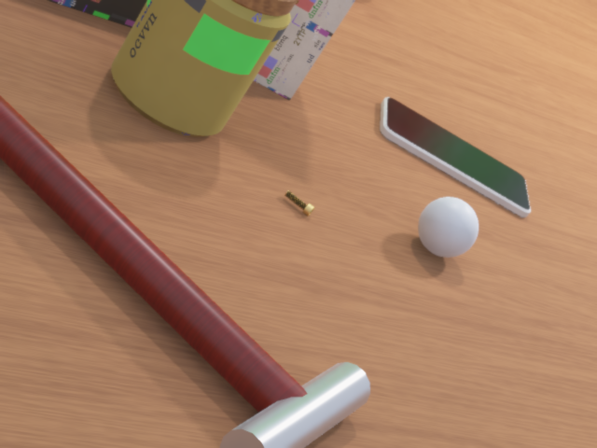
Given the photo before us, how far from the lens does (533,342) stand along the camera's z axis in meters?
0.885

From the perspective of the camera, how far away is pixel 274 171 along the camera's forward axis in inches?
34.39

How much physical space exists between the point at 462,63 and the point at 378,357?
1.926 feet

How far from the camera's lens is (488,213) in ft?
3.343

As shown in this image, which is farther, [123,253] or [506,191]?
[506,191]

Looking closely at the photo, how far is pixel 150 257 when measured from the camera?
665 mm

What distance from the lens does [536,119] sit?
1.272 meters

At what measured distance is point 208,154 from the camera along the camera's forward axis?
2.757 feet

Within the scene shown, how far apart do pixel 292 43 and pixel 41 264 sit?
14.30 inches

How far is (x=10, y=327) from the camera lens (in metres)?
0.601

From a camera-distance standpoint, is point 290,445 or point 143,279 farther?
point 143,279

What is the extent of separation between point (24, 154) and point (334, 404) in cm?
21.4

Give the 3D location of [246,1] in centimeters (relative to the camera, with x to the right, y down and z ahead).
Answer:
(-3.2, -13.8, 78.6)

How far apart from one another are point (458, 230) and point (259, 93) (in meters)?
0.190

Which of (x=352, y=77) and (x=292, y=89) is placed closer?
(x=292, y=89)

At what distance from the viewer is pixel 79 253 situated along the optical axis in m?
0.677

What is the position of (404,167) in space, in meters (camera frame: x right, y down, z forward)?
(0.083, -0.044, 0.999)
